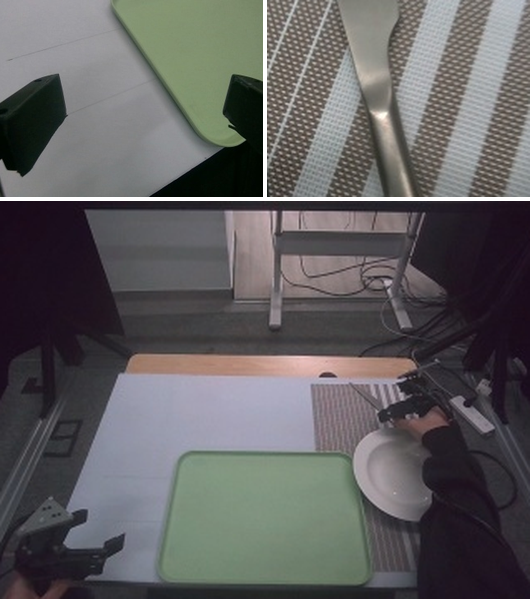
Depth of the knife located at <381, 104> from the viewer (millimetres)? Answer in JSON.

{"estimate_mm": 112}

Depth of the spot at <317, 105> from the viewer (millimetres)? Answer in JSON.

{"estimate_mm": 117}

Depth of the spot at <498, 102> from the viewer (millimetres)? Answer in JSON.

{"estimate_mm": 114}

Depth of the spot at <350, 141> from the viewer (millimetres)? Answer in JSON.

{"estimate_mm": 113}

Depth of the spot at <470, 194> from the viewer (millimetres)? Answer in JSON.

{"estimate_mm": 107}

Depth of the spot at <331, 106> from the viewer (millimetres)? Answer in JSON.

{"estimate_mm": 116}

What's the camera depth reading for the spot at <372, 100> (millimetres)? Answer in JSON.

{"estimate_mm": 113}

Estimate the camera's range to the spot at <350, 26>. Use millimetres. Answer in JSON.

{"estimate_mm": 122}

